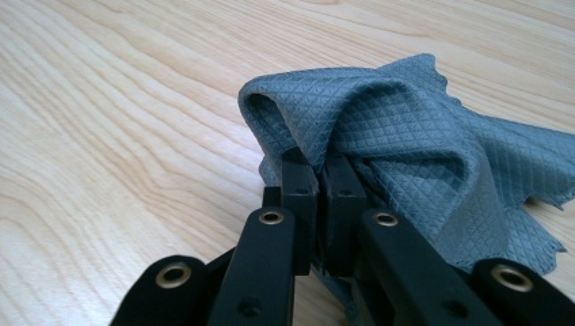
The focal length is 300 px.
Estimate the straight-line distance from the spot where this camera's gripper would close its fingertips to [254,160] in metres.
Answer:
0.038

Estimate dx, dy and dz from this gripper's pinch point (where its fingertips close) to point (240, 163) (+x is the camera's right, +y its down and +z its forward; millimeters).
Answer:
(-31, -6, 28)

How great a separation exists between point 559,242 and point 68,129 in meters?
0.217

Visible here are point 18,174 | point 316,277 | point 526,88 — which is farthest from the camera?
point 526,88

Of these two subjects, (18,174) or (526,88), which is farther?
(526,88)

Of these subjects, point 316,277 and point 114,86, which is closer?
point 316,277

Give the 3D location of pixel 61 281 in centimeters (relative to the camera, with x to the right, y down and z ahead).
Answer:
(-8.8, 4.7, 11.4)

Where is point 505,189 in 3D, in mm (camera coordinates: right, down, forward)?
(80, 10, 107)

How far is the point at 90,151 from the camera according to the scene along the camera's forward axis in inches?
5.69

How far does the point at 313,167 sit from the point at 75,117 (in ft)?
0.459

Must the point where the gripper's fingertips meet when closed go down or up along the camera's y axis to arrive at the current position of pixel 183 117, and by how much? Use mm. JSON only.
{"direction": "up", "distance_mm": 30}

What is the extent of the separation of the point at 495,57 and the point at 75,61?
254 millimetres

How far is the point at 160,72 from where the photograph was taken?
17.3 centimetres

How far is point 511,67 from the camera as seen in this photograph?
17.0 centimetres

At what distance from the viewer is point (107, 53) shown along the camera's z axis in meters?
0.183

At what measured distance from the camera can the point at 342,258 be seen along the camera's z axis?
0.256ft

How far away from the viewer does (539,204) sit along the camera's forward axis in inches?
4.50

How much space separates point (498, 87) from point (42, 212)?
0.236 m

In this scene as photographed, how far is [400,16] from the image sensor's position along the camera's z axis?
19.5cm

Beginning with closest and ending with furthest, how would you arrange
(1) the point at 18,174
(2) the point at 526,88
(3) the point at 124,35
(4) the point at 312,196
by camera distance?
1. (4) the point at 312,196
2. (1) the point at 18,174
3. (2) the point at 526,88
4. (3) the point at 124,35

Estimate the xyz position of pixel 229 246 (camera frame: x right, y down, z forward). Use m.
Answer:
(-0.023, 0.034, 0.120)

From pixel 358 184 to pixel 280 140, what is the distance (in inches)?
1.40

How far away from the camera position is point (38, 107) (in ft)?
0.528

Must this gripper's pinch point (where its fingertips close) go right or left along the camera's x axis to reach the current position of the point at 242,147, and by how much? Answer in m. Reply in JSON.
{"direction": "left", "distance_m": 0.031}

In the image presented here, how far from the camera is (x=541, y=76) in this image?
6.51 inches

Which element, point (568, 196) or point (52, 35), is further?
point (52, 35)

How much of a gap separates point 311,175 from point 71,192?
11.6cm
